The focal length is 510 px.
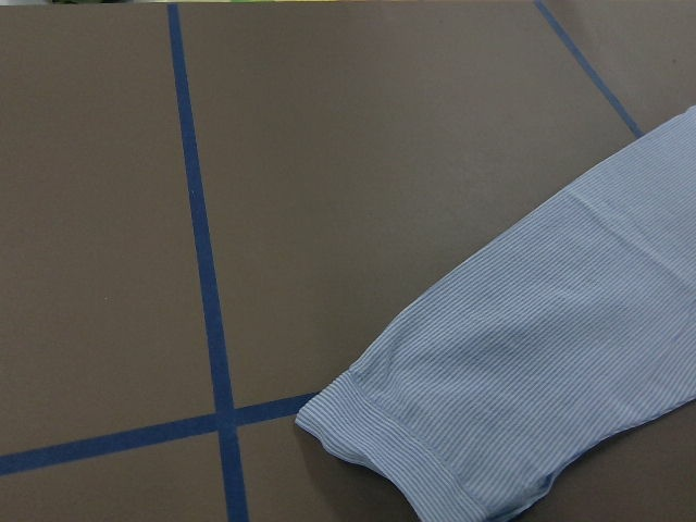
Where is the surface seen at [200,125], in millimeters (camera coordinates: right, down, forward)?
(-115, -108, 393)

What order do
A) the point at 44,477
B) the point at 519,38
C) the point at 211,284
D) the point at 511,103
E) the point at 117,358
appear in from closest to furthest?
the point at 44,477, the point at 117,358, the point at 211,284, the point at 511,103, the point at 519,38

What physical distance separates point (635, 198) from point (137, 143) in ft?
1.309

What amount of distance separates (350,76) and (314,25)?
0.259 feet

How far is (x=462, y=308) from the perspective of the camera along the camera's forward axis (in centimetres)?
33.6

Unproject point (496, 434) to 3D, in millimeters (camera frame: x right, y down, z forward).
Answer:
(84, 97, 288)

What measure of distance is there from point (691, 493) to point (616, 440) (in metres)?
0.048

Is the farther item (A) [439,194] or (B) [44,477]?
(A) [439,194]

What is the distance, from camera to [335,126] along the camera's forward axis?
1.364ft

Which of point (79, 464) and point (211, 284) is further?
point (211, 284)

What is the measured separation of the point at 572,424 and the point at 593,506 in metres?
0.044

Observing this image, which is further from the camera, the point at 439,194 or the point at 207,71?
the point at 207,71

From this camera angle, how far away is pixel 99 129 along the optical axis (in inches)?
14.78

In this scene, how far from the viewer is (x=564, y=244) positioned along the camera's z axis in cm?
38.2

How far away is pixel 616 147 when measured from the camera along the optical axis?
45.6 centimetres

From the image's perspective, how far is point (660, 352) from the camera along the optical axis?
1.117 feet

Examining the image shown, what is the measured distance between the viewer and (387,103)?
1.447 feet

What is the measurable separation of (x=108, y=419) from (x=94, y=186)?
0.164 metres

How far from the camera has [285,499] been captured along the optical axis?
0.848 ft

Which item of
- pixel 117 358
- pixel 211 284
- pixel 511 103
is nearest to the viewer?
pixel 117 358

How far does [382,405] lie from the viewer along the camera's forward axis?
0.287 m

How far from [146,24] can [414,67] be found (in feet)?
0.807

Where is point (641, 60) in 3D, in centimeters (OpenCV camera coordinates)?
(31.5, -21.9, 54.2)
